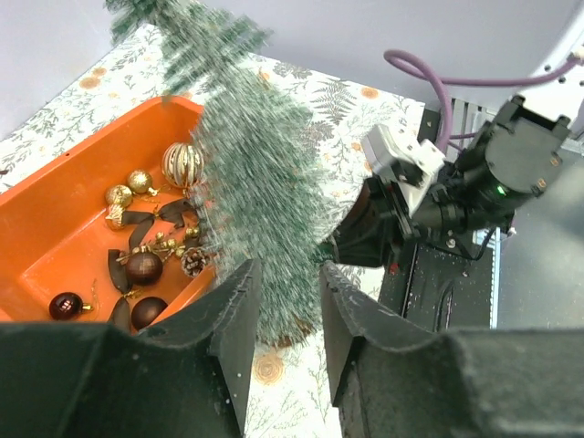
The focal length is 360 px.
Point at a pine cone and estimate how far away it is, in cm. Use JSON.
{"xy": [193, 260], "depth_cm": 48.5}
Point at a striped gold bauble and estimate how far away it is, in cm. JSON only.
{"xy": [183, 163], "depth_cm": 54.1}
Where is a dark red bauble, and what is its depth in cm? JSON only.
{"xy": [149, 307], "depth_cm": 43.4}
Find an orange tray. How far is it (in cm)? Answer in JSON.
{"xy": [57, 239], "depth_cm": 51.2}
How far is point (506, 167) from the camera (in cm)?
27.6
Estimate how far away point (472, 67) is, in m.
0.733
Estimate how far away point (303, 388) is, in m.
0.446
